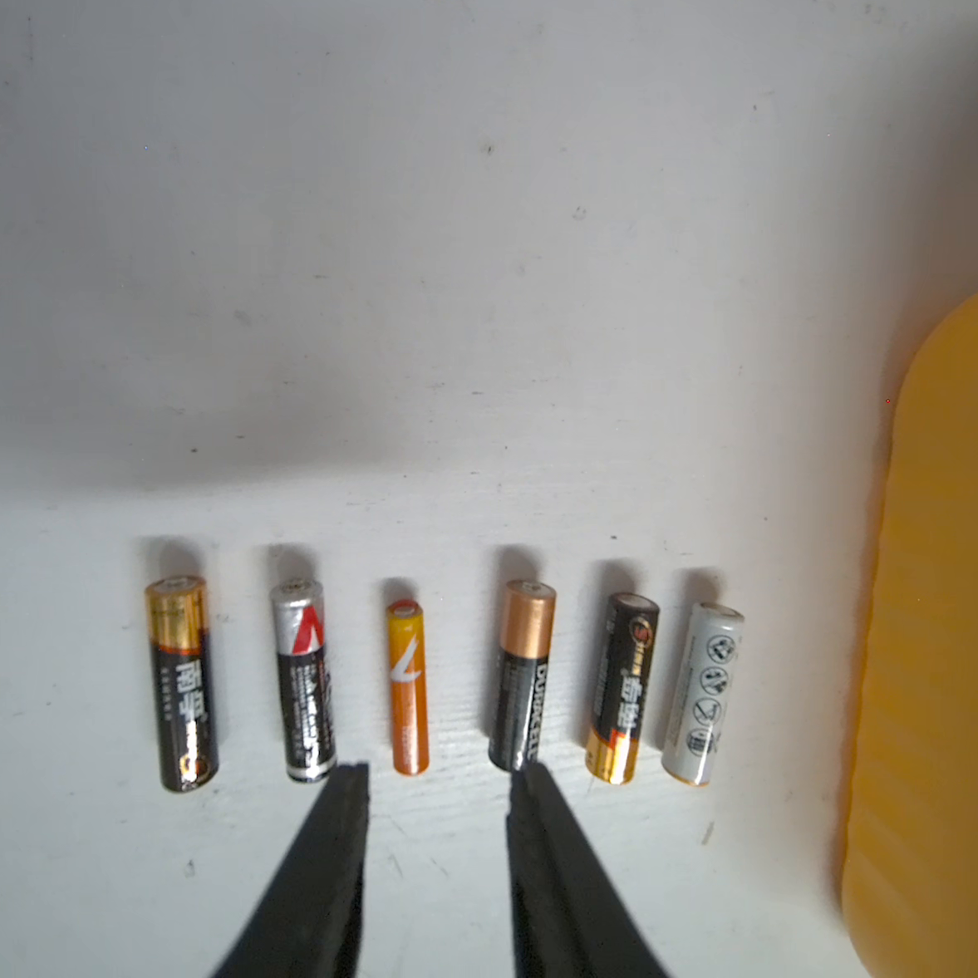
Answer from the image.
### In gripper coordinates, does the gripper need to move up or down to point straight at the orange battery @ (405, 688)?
down

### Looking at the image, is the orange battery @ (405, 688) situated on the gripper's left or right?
left

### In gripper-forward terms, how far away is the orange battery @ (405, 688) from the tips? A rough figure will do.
5 cm

